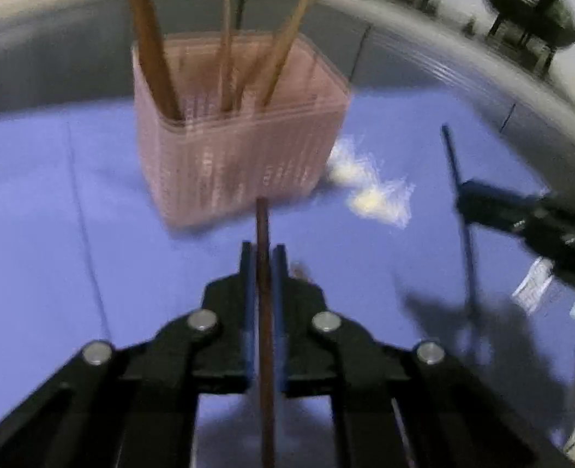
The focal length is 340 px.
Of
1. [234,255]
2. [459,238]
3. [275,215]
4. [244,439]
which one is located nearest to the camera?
[244,439]

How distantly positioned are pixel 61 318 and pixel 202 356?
7.16 inches

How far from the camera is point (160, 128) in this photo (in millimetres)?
187

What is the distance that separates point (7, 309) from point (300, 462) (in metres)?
0.228

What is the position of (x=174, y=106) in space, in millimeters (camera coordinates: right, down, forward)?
(-86, -95, 233)

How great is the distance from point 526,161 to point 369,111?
0.428 m

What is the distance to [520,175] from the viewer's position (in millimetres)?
486

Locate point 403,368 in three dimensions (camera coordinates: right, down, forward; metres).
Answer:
(0.029, 0.034, 0.076)

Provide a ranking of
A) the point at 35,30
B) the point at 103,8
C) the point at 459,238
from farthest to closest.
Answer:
the point at 103,8, the point at 35,30, the point at 459,238

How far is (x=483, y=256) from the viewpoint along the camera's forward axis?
1.123 feet

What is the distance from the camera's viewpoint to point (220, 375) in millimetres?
72

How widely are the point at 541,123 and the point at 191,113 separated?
0.690 metres

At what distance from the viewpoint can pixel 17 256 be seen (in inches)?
8.01

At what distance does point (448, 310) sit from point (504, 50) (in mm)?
735

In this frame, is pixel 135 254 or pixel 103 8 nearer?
pixel 135 254

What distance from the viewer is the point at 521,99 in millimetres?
535

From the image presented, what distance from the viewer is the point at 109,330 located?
0.662 ft

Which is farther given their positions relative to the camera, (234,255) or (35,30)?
(35,30)

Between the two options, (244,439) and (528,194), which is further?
(528,194)

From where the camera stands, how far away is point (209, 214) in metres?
0.265

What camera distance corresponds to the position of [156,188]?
0.248 metres

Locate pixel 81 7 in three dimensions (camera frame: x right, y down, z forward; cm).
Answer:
(-38.4, -40.8, 43.3)

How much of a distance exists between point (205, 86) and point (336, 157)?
0.179 meters
